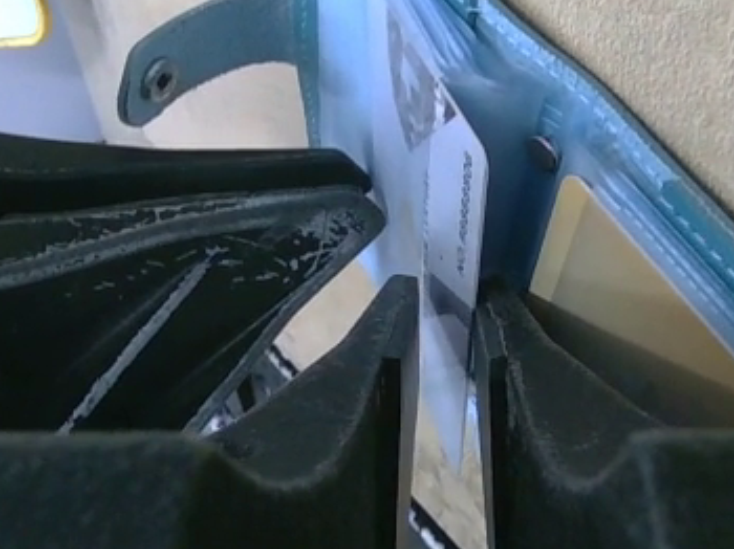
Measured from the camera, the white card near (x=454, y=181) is 13 centimeters away.
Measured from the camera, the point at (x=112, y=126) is 65 centimeters away.
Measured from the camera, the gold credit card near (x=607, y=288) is 12 centimeters away.
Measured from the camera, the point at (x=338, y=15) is 16 centimeters away.
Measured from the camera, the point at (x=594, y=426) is 8 centimeters away.
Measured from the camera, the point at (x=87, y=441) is 4 centimeters away.
